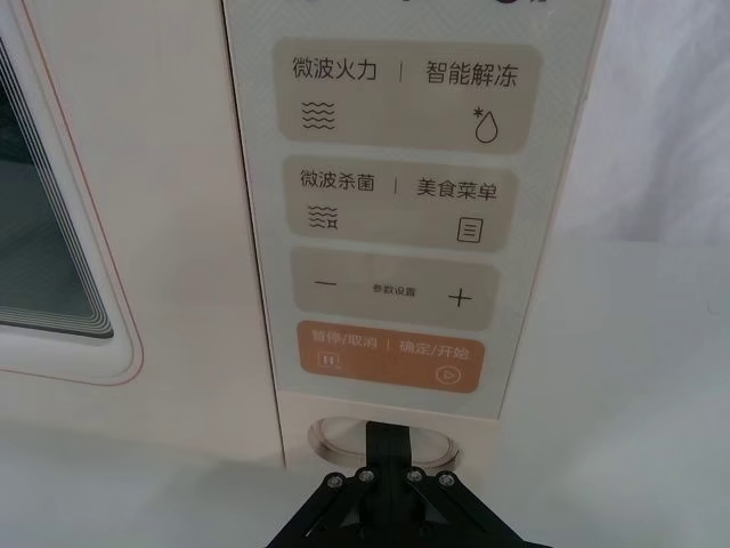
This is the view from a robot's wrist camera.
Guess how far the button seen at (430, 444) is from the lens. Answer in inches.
~6.4 in
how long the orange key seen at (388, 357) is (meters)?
~0.058 m
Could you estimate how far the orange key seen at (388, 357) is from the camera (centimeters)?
~14.2 cm
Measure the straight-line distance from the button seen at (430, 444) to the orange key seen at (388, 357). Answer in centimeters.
~4.5 cm
